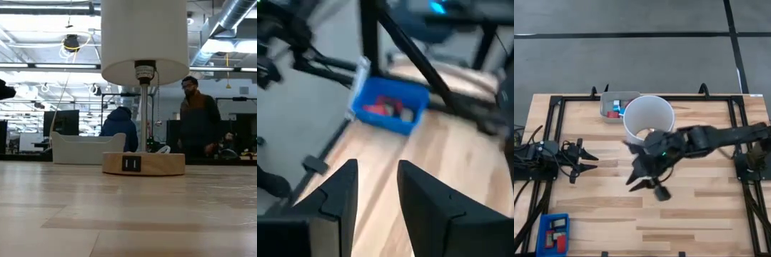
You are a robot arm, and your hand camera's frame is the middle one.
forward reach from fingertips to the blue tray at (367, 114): 41 centimeters
